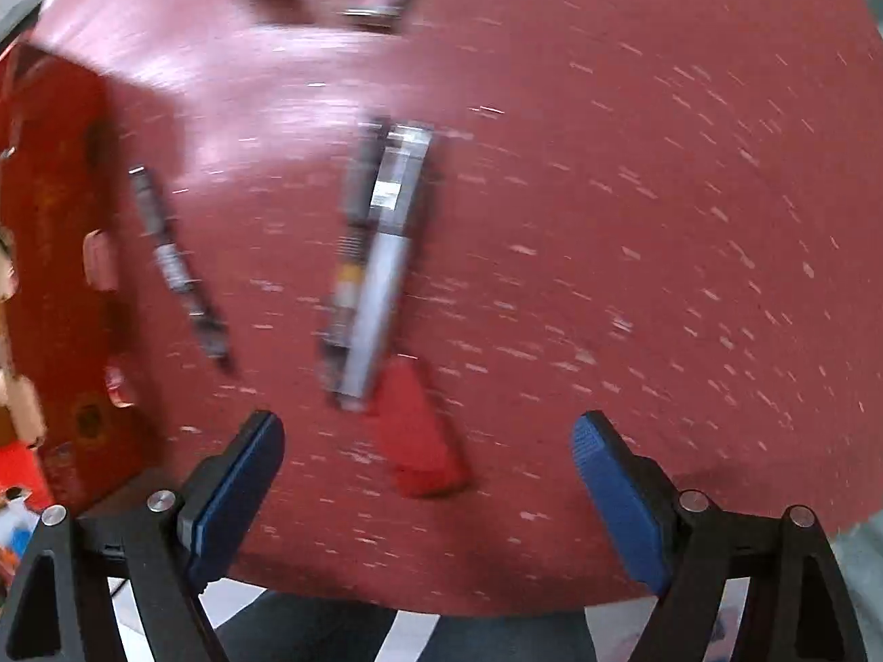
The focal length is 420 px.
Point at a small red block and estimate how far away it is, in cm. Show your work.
Pixel: (418, 433)
Endpoints: (377, 448), (445, 414)
Apparent size = sqrt((445 - 377)**2 + (448 - 414)**2) = 76 px
Actual size ~ 4.2 cm
Depth = focal length * actual size / apparent size = 420 * 4.2 / 76 = 23.2 cm
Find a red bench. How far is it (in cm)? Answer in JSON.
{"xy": [626, 176], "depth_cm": 19.7}
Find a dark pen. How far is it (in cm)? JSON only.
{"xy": [179, 270], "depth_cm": 22.0}
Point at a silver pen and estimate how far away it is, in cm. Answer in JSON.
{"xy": [380, 270], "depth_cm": 20.2}
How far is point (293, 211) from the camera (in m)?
0.21
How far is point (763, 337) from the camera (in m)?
0.20
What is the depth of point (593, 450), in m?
0.09
